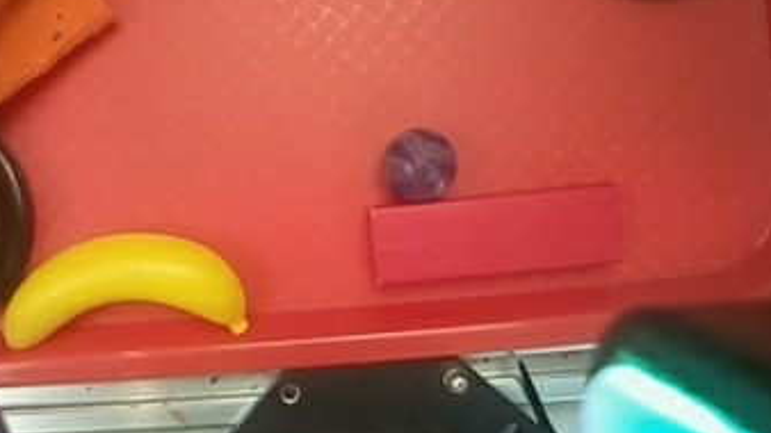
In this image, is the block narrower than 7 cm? Yes.
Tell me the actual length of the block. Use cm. 9.4 cm.
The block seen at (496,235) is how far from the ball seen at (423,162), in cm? 4.0 cm.
